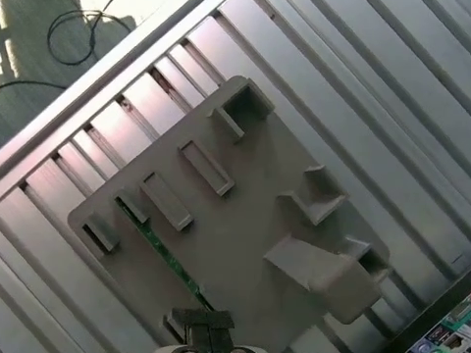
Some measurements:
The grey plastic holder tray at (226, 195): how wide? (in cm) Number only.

20.2

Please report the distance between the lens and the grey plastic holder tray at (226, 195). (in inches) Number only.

13.7

